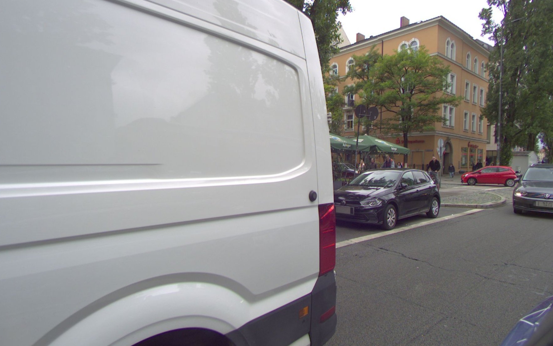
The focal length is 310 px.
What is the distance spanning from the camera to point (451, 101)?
30.0 meters

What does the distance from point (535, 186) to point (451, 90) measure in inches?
1206

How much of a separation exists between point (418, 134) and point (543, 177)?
2584 cm

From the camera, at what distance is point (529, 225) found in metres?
7.69

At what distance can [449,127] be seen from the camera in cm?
3568

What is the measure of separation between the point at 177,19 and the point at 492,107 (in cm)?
3733

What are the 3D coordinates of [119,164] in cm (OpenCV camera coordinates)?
(-52, -3, 103)

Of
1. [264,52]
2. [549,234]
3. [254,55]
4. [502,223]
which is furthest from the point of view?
[502,223]

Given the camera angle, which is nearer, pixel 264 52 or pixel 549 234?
pixel 264 52

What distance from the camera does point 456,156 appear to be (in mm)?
37231

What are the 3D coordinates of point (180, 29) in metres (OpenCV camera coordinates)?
(-0.36, -0.52, 1.16)

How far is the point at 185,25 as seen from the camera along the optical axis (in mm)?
1162

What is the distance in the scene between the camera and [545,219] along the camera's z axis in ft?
28.1

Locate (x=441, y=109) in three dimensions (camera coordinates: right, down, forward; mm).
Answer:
(18474, -6838, 34226)

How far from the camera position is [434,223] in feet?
26.3

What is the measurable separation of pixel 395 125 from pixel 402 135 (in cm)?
654

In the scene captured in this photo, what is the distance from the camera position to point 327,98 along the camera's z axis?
6.79 feet

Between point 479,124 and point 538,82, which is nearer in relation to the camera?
point 538,82

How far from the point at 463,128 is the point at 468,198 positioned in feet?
101

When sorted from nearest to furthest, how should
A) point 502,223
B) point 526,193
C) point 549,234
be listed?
point 549,234, point 502,223, point 526,193

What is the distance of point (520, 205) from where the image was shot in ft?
31.5

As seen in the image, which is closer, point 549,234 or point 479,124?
point 549,234

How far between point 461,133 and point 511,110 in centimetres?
776
